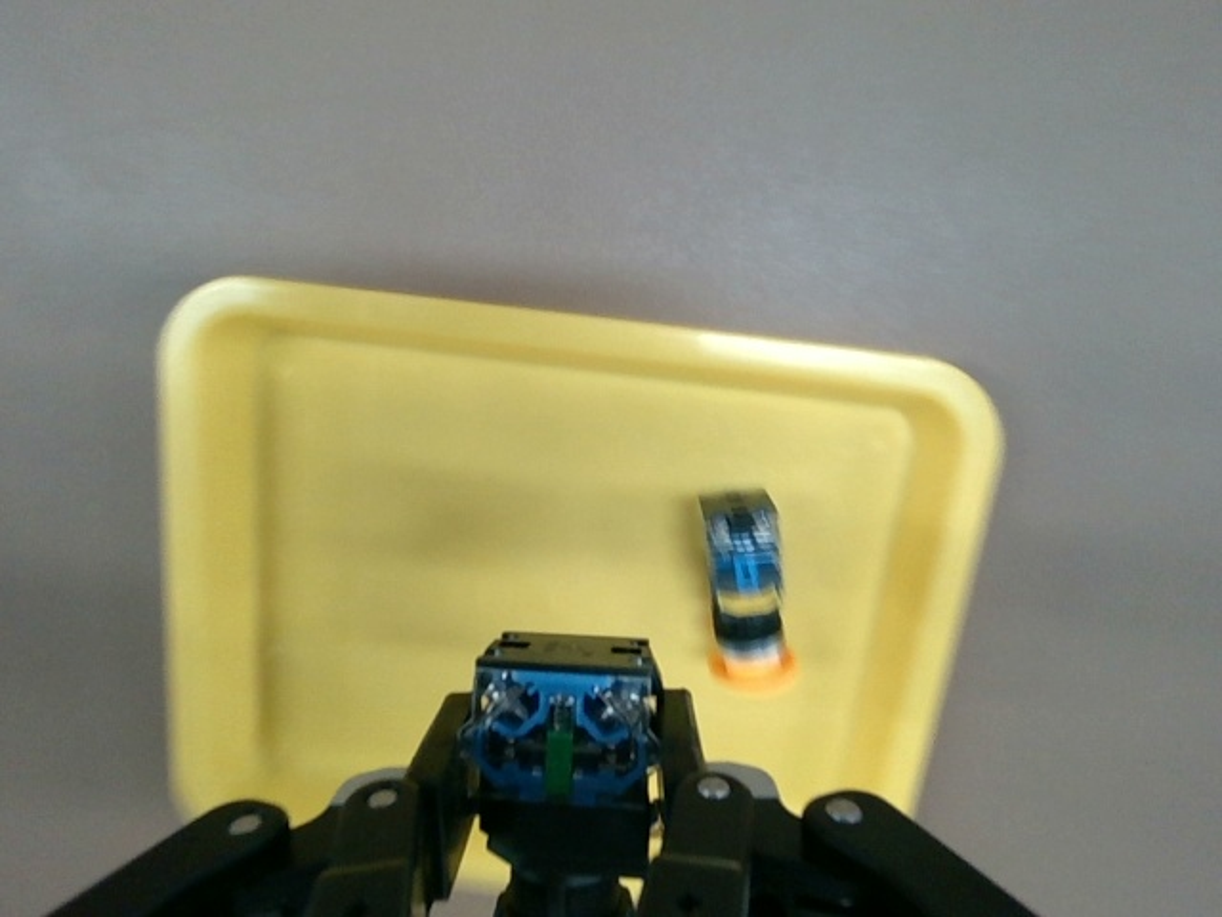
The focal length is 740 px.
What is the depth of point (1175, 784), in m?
0.342
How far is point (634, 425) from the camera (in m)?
0.316
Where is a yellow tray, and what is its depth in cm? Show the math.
Position in the image: (409, 478)
Edge pixels: (167, 550), (976, 550)
Apparent size = 976 - 167 = 809 px
Real size ≈ 33.7 cm
Depth = focal length · real size / apparent size = 740 · 33.7 / 809 = 30.8 cm
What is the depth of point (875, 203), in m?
0.289
